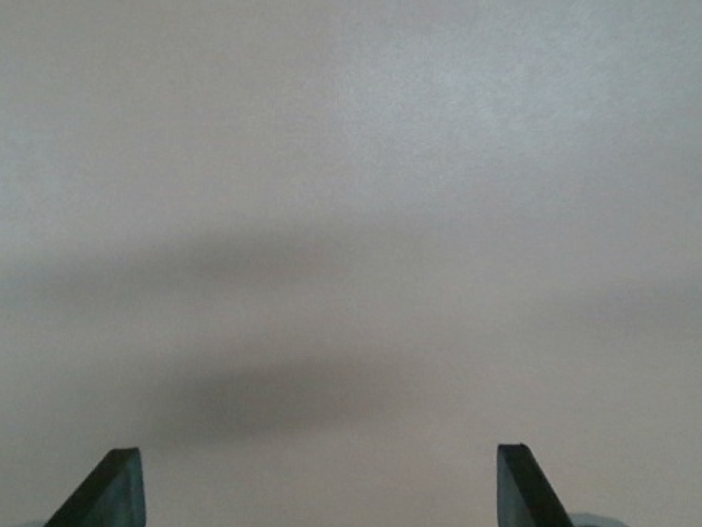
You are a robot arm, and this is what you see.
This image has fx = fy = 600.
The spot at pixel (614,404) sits 34.1 cm from the camera.
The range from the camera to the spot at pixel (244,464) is 35.1 cm.
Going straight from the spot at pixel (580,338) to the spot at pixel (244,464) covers 20.3 cm.
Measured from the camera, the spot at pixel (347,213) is 32.7 cm away.
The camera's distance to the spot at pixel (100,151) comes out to 32.4 cm.
